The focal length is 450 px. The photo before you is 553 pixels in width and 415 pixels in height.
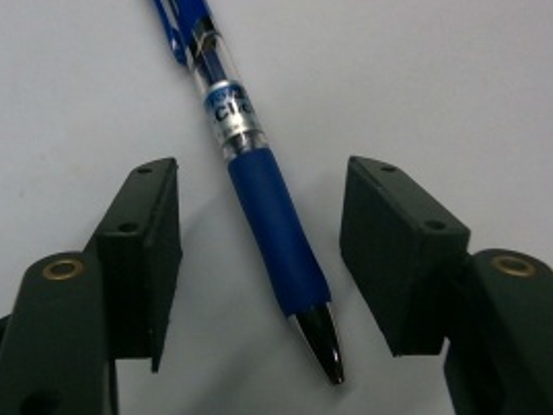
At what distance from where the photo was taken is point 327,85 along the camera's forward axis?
125 mm

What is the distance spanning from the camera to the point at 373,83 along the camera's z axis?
0.13 metres

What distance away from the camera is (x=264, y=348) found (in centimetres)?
10.1

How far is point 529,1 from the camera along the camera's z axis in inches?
5.56

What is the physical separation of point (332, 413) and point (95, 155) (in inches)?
3.33

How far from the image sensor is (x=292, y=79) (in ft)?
0.41

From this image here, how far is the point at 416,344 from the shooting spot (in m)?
0.08

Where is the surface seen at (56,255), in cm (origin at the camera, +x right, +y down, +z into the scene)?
(-3.7, 0.8, 7.1)

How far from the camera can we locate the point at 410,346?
3.17 inches

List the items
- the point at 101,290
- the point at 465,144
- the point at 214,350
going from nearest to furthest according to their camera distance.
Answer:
the point at 101,290
the point at 214,350
the point at 465,144

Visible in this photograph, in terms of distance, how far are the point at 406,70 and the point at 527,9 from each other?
0.146ft

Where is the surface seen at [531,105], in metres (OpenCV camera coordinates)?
(0.068, -0.027, 0.128)

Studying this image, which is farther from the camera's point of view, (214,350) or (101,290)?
(214,350)

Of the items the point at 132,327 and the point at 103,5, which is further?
the point at 103,5

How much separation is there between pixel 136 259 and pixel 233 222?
0.134ft

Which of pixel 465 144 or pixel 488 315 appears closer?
pixel 488 315

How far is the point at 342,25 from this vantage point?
0.13 m

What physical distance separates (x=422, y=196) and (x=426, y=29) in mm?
73

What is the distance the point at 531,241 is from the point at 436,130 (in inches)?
1.40

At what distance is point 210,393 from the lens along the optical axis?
9.7 centimetres

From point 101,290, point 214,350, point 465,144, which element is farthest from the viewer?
point 465,144

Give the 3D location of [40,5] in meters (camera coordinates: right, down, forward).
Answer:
(-0.073, -0.062, 0.131)
